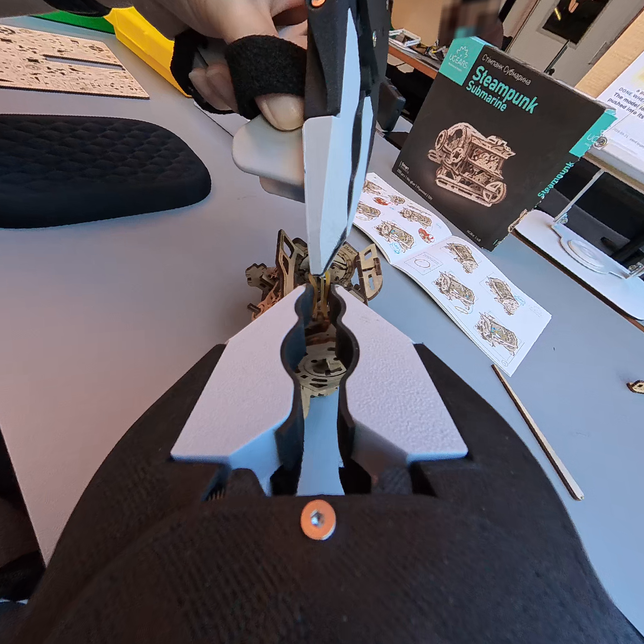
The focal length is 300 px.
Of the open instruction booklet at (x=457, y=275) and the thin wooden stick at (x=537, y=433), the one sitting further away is the open instruction booklet.
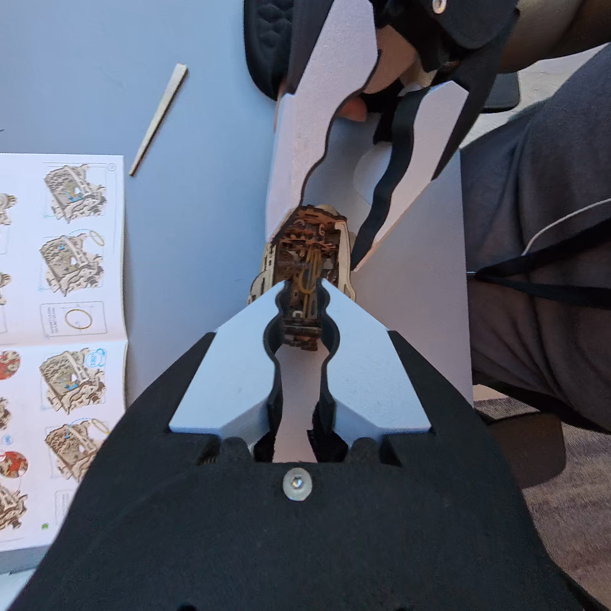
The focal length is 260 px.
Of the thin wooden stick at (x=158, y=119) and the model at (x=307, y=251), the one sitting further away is the thin wooden stick.
